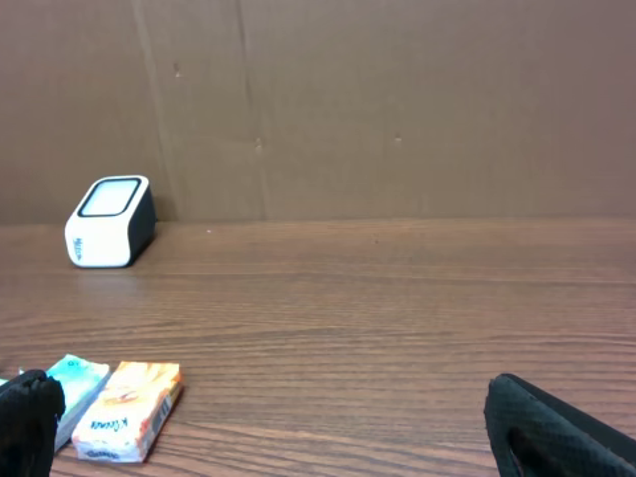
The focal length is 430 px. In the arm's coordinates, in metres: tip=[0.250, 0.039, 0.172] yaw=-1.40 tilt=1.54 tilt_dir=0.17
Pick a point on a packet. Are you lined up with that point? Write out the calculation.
Packet: pixel (118, 428)
Going straight down, the gripper lands: below the picture
Offset right in the picture: about -0.127 m
Offset up in the picture: about 0.132 m
Picture right, in the arm's axes = (cos(yaw), sin(yaw)) = (cos(-1.40), sin(-1.40)) = (0.170, -0.985)
Picture up, in the arm's axes = (-sin(yaw), cos(yaw)) = (0.985, 0.170)
Move = offset right * picture right + offset up * picture up = -0.127 * (0.170, -0.985) + 0.132 * (0.985, 0.170) = (0.108, 0.148) m
Target = tip + move = (0.250, 0.039) + (0.108, 0.148) = (0.358, 0.187) m
Length of the move = sqrt(0.108^2 + 0.148^2) = 0.183 m
Lined up (within 0.02 m)? 0.183 >= 0.02, so no
